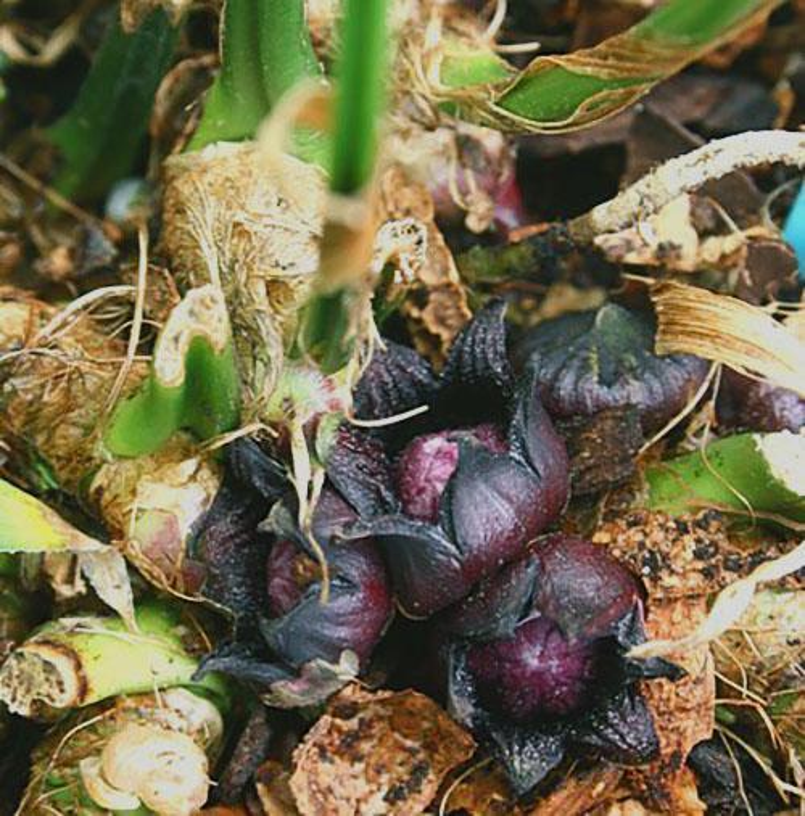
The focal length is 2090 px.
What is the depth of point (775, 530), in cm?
20.7
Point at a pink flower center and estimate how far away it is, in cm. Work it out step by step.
Pixel: (535, 671)
Edge pixels: (472, 673), (599, 671)
Span in the image = sqrt((599 - 472)^2 + (673 - 671)^2) = 127 px
Actual span: about 1.1 cm
Depth = focal length * actual span / span in the image = 2090 * 1.1 / 127 = 18.1 cm
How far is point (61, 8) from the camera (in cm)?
26.3
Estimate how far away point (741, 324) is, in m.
0.20
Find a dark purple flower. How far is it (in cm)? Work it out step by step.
Pixel: (449, 465)
Edge pixels: (430, 614), (485, 308)
Span in the image = sqrt((485 - 430)^2 + (614 - 308)^2) = 311 px
Actual span: about 2.8 cm
Depth = focal length * actual span / span in the image = 2090 * 2.8 / 311 = 18.8 cm
